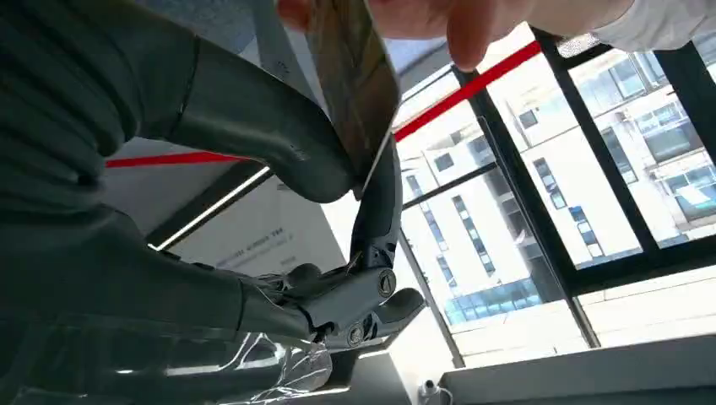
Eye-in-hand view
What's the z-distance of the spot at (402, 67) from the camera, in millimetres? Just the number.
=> 3279
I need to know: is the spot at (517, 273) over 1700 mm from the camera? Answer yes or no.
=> Yes
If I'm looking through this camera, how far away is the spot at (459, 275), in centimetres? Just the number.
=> 387.4
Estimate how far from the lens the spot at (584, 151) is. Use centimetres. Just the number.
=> 303.6
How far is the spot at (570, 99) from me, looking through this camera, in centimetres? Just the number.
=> 298.4
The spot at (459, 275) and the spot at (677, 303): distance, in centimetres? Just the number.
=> 177.7
